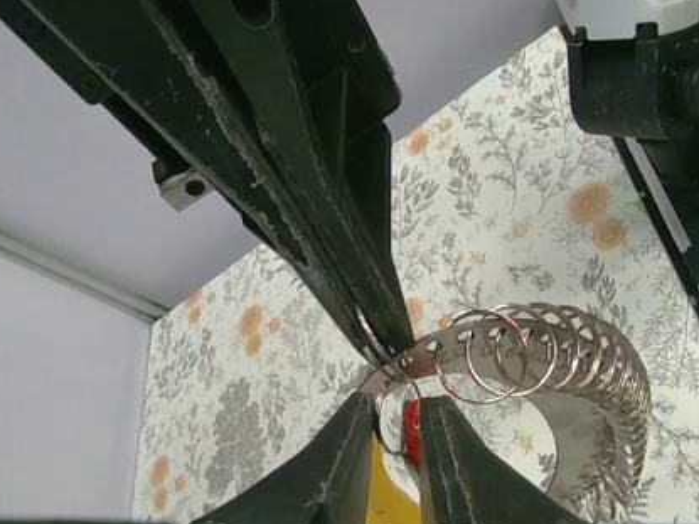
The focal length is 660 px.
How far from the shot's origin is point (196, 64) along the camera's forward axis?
144mm

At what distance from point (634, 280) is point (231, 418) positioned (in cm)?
48.6

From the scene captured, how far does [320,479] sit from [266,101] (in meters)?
0.084

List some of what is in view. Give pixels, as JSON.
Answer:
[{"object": "yellow tag", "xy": [389, 507]}, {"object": "red key tag", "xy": [413, 422]}, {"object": "keyring", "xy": [590, 378]}]

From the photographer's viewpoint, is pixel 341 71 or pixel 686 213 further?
pixel 686 213

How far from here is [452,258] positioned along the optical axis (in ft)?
2.096

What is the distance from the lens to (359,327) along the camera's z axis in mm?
146

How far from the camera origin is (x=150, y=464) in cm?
85.2

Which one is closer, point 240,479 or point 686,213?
point 686,213

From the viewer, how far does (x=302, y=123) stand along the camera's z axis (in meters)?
0.144

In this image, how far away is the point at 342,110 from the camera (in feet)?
0.565

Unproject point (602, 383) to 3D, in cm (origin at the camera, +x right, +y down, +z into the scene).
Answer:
(6.5, 3.1, 16.3)

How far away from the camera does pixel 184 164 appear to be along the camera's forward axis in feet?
0.660

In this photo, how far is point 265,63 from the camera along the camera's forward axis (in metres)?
0.143

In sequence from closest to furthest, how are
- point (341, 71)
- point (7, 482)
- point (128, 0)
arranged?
point (128, 0)
point (341, 71)
point (7, 482)

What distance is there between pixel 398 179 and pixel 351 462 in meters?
0.676

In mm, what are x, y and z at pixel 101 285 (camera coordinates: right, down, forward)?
(-365, 37, 1005)

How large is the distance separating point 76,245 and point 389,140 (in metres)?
0.859
